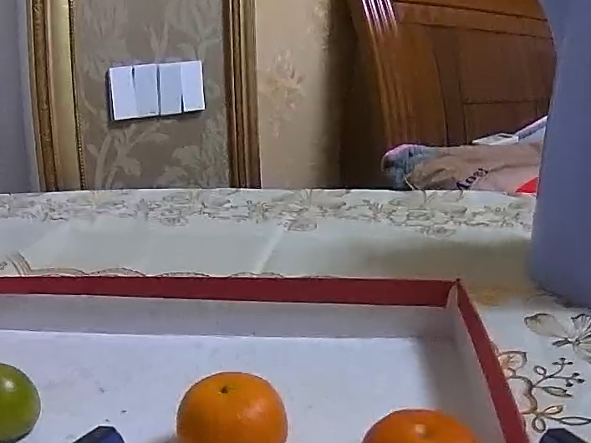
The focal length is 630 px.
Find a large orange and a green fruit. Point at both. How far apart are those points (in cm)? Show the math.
Large orange: pixel (230, 416), depth ≈ 22.4 cm
Green fruit: pixel (2, 398), depth ≈ 24.1 cm
Difference across the image ≈ 10.5 cm
Depth difference = 24.1 − 22.4 = 1.7 cm
Straight-line distance = √(difference across the image² + depth difference²) = √(10.5² + 1.7²) = 10.6 cm
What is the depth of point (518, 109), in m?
1.501
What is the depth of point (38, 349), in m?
0.329
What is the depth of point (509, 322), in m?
0.363
